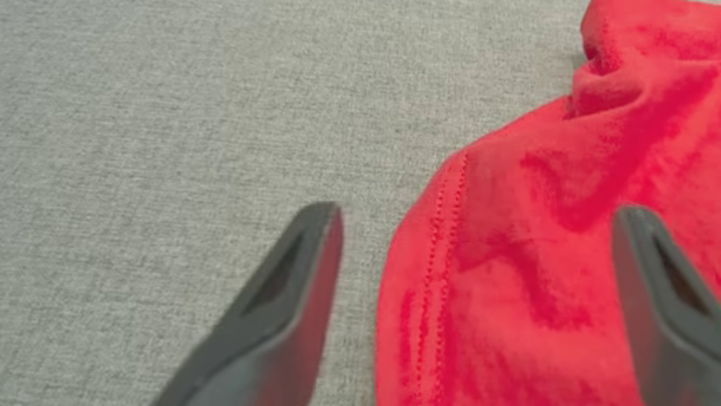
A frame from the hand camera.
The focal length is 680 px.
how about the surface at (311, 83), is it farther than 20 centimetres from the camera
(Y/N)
Y.

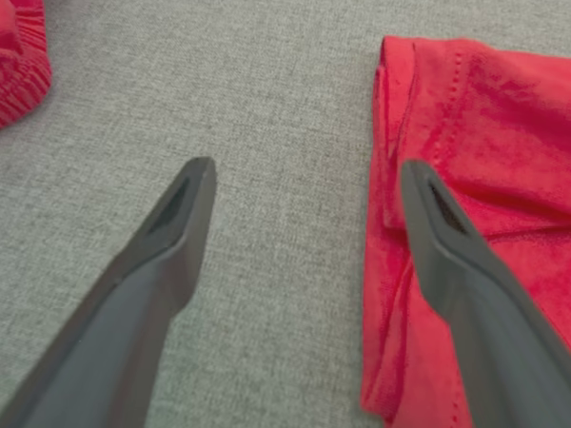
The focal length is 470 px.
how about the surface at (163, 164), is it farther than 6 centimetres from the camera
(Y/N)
Y.

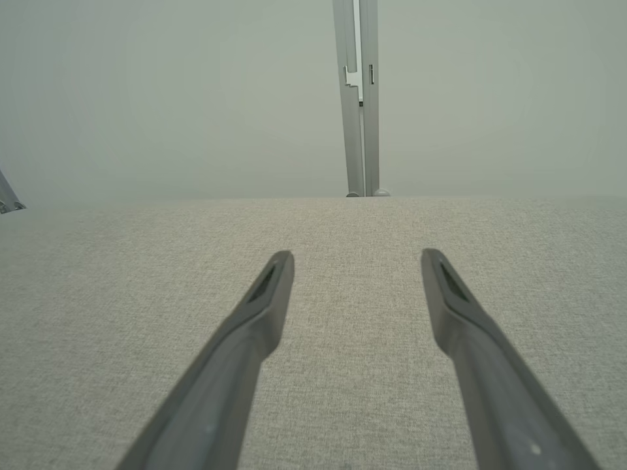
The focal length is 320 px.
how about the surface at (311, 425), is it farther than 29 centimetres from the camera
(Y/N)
N.

